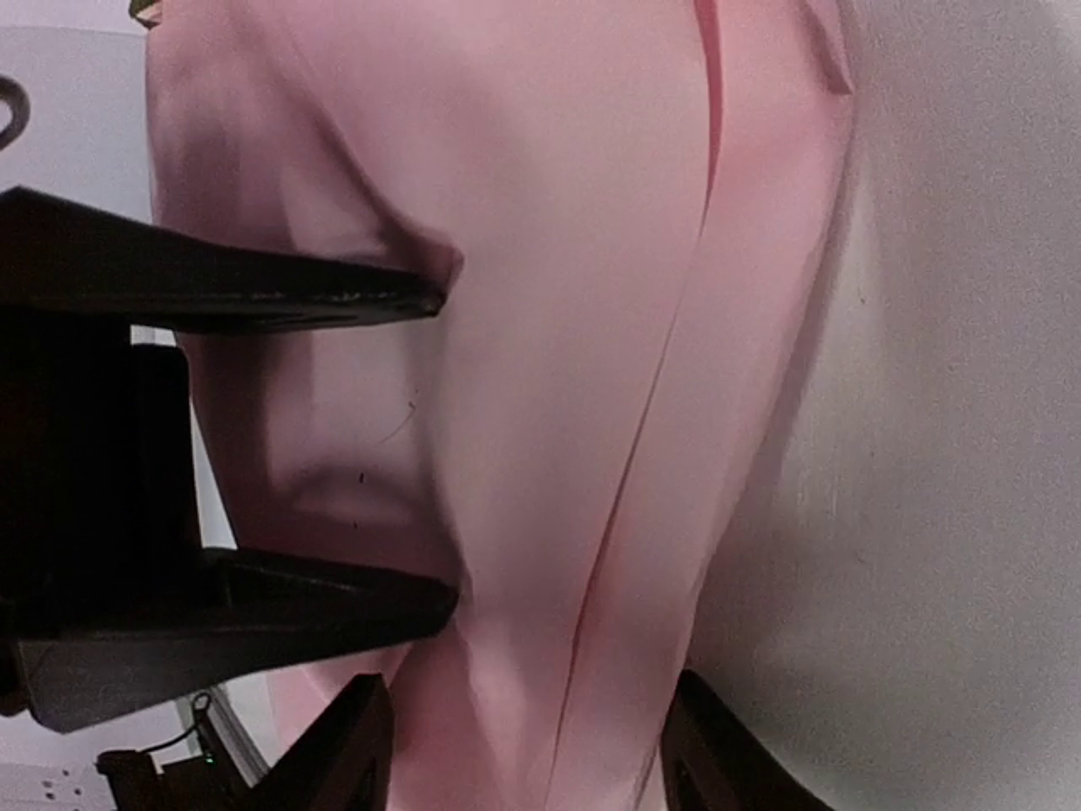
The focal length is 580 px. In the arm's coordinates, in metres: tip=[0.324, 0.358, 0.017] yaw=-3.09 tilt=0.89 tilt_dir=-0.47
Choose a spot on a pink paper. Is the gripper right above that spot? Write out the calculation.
Pink paper: at (613, 173)
Where the gripper would land: (546, 691)
Offset right in the image: about 0.015 m
Offset up in the image: about 0.088 m
Image right, in the arm's axes = (cos(yaw), sin(yaw)) = (cos(-3.09), sin(-3.09)) = (-0.999, -0.052)
Image up, in the arm's axes = (-sin(yaw), cos(yaw)) = (0.052, -0.999)
Move = offset right * image right + offset up * image up = 0.015 * (-0.999, -0.052) + 0.088 * (0.052, -0.999) = (-0.010, -0.089) m
New position = tip + move = (0.324, 0.358) + (-0.010, -0.089) = (0.314, 0.269) m
Distance to move = sqrt((-0.010)^2 + (-0.089)^2) = 0.090 m
Lined up (within 0.02 m)? 0.090 >= 0.02, so no
